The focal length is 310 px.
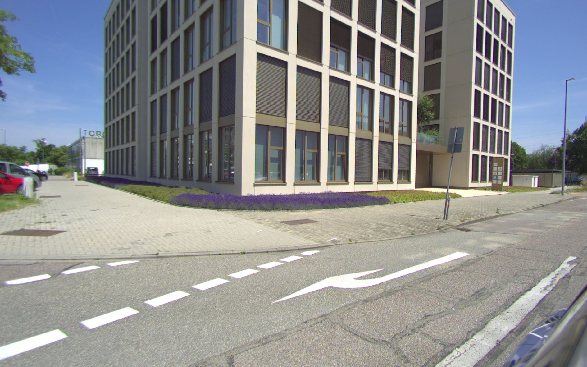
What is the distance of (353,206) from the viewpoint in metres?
14.5

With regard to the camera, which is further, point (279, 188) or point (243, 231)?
point (279, 188)

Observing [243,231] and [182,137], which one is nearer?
[243,231]

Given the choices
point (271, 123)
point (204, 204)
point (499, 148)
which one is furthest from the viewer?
point (499, 148)

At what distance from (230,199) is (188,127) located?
34.6 ft

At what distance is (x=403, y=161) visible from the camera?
25182 mm

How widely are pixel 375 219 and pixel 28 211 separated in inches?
478

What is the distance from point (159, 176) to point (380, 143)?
18.1 meters

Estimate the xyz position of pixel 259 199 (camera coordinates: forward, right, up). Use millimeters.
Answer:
(12873, -1407, -664)

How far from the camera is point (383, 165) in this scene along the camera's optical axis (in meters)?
23.4

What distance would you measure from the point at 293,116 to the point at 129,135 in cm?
2403

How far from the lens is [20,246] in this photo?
6391mm

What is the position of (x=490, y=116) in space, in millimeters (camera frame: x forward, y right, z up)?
(37178, 23707, 7758)

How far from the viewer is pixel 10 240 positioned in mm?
6774

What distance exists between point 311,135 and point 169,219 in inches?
446

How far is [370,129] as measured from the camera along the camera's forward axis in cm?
2252

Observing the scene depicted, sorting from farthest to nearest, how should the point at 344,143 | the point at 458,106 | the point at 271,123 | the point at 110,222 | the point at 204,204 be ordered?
1. the point at 458,106
2. the point at 344,143
3. the point at 271,123
4. the point at 204,204
5. the point at 110,222

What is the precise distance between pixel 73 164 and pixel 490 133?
82980 mm

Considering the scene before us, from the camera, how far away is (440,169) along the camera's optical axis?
36.4 metres

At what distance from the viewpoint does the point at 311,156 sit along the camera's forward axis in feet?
62.7

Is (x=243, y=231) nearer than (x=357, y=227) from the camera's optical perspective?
Yes

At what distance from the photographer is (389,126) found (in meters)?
24.3

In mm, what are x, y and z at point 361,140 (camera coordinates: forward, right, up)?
(21521, 4722, 2857)
